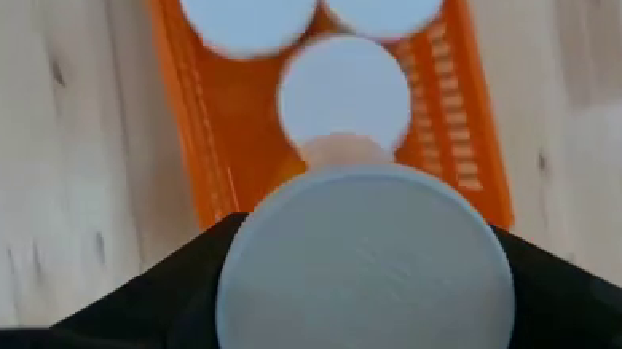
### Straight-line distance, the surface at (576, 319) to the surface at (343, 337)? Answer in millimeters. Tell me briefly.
They're about 32mm apart.

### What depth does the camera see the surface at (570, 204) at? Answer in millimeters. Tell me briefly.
Depth: 266mm.

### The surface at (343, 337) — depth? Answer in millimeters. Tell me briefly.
Roughly 79mm.

